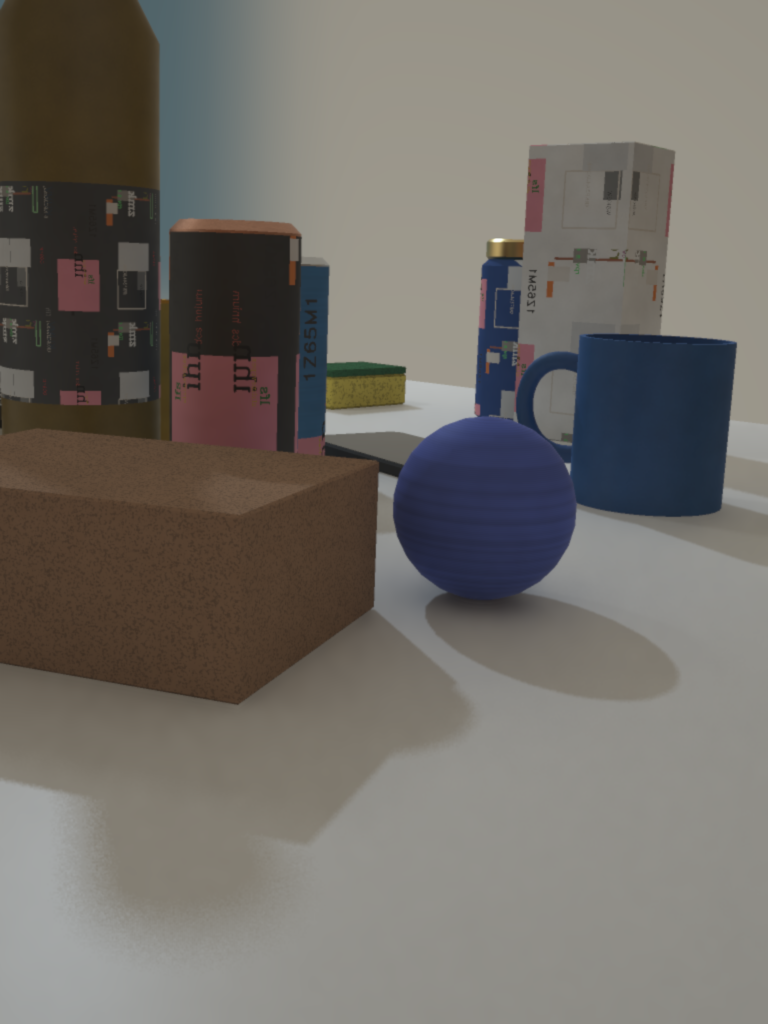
i need the depth for the spot at (22, 63) 59.9 cm
distance the box at (589, 257) and the can at (234, 333) 41.8 cm
the depth at the spot at (339, 890)? 22.9 cm
